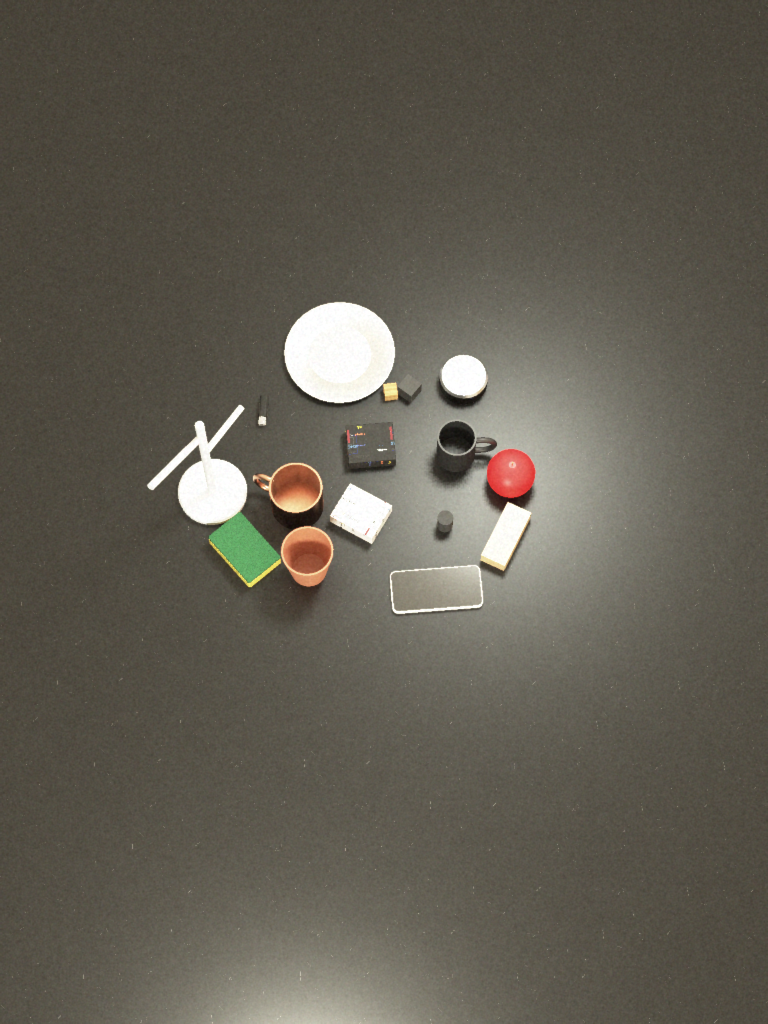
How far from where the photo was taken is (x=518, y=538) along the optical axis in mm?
3690

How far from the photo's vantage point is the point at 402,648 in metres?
3.648

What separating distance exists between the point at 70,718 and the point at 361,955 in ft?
2.049

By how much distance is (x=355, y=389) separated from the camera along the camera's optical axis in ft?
12.480

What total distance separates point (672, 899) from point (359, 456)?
917 mm

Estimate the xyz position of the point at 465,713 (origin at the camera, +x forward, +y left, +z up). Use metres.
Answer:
(3.608, -0.136, -0.336)

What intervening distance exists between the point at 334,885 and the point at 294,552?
568mm

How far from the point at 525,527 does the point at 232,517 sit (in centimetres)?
50.4

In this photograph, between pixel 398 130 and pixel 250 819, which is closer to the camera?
pixel 250 819

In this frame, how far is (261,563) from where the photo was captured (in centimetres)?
367.2

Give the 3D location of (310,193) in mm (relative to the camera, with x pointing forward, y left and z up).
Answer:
(3954, 134, 583)

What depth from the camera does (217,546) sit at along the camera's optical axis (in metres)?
3.682

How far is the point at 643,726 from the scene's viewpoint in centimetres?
360.1

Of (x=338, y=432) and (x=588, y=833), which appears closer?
(x=588, y=833)

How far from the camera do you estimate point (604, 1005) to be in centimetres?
344.0

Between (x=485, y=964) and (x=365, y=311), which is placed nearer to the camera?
(x=485, y=964)

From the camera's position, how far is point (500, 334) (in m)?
3.855
